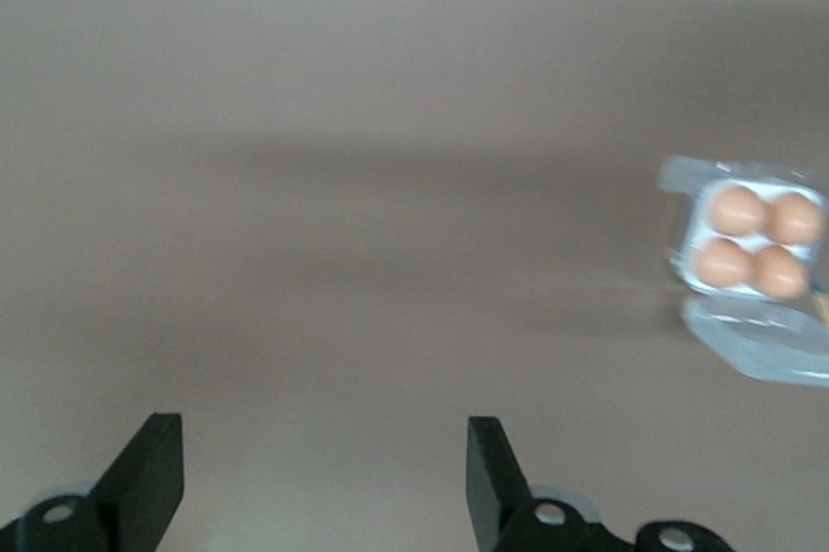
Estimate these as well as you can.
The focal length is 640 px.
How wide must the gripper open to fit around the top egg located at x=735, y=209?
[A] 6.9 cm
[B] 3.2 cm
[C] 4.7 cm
C
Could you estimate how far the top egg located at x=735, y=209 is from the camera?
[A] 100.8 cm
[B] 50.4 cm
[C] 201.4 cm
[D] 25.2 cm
B
